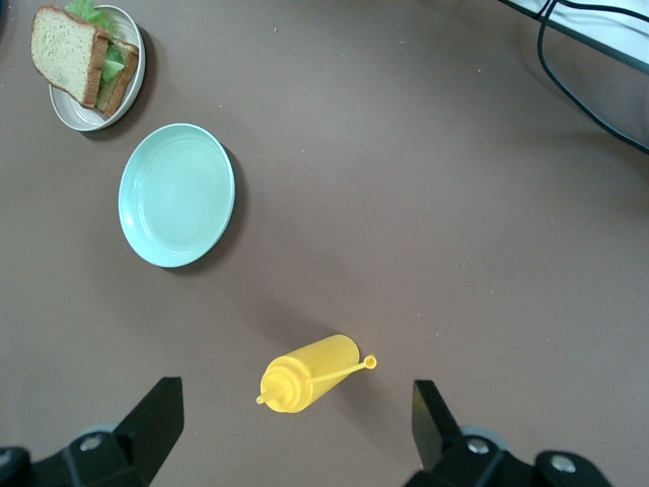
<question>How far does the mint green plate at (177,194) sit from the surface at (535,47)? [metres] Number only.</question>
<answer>0.473</answer>
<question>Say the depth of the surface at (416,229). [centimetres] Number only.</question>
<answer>43.6</answer>
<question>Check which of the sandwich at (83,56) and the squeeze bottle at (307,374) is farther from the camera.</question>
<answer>sandwich</answer>
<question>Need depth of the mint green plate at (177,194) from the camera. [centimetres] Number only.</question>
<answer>55.4</answer>
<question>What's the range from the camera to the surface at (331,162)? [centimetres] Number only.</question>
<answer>47.9</answer>
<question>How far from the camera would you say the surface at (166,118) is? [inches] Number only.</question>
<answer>22.8</answer>
